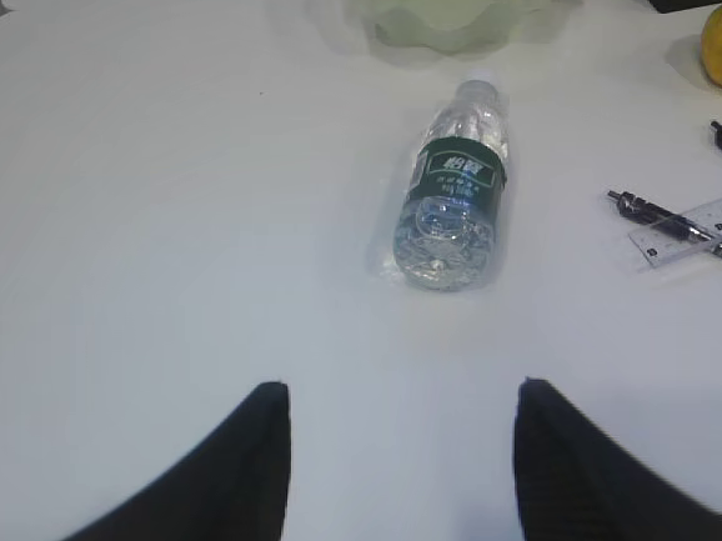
Question: Tell me the width of the bottle at (444, 243) in the real world. (in centimetres)
Answer: The width of the bottle at (444, 243) is 5.6 cm.

Question: Depth of the bottle at (444, 243) from the viewer (centimetres)?
Answer: Looking through the camera, the bottle at (444, 243) is about 35.9 cm away.

